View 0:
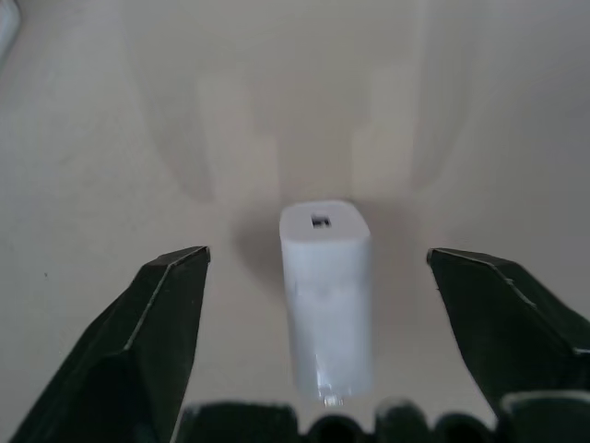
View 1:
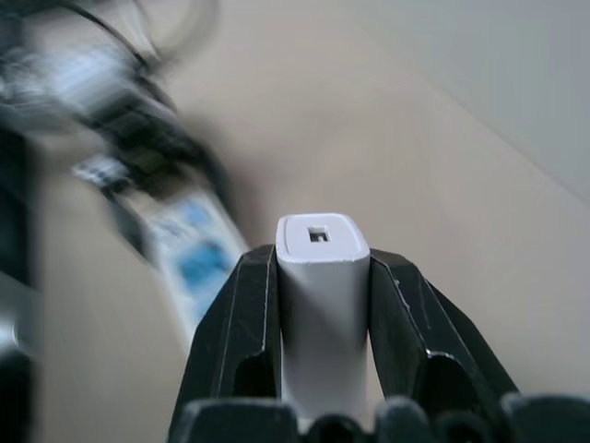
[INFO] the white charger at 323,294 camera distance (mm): 81
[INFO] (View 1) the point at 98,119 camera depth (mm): 228
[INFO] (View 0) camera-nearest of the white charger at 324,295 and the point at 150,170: white charger at 324,295
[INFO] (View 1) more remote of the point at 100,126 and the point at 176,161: point at 176,161
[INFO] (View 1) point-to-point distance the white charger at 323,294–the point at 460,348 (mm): 30
